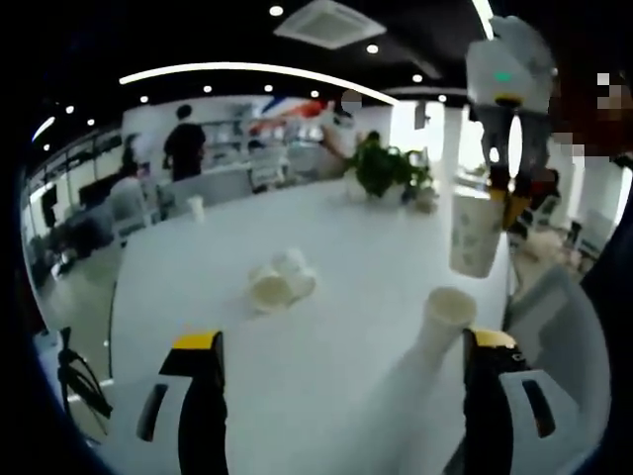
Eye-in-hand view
is pixel <215, 346> nearer to camera compared to pixel <200, 152>
Yes or no? Yes.
Does pixel <275, 375> sit beyond the 20 cm mark from the camera? Yes or no? Yes.
Depth to pixel <489, 306>, please. Report lengths in centimetres. 35.0
Depth to pixel <284, 294>, please. Report lengths in centimetres. 35.3
